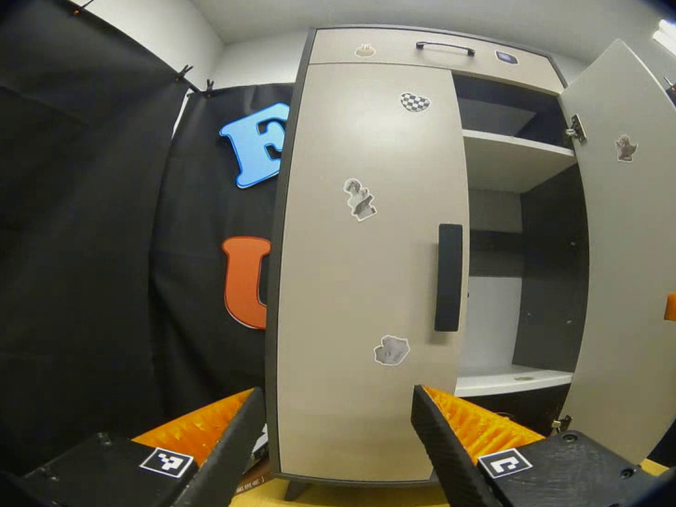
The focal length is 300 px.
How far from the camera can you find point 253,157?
31.64 inches

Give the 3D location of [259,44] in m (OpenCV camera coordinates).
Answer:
(-0.394, -1.169, 1.081)

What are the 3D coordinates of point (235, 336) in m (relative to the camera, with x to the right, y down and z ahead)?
(-0.280, 0.254, 0.745)

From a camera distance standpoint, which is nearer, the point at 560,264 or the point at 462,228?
the point at 462,228

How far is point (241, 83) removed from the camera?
38.03 inches

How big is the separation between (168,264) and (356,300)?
657 millimetres

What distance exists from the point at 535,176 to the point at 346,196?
416 millimetres

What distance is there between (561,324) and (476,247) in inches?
10.81

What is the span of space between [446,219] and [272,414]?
39.2 cm

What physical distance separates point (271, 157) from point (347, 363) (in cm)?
67.5

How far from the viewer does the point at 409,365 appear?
35.3 centimetres

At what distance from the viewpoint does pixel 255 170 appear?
2.620 feet

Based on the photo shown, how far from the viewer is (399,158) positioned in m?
0.372

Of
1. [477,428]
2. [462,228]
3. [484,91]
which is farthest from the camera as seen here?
[484,91]

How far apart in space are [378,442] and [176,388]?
68.6 cm

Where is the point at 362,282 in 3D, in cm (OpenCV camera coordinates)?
(3.0, 4.1, 36.5)

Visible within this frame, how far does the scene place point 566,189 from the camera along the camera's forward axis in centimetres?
42.2

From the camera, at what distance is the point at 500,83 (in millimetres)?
391

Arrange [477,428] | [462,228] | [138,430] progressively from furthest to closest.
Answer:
[138,430]
[462,228]
[477,428]

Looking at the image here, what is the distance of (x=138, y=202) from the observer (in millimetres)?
692

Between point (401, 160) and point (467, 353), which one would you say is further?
point (467, 353)

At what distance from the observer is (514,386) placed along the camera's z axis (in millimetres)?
363

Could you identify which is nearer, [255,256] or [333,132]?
[333,132]
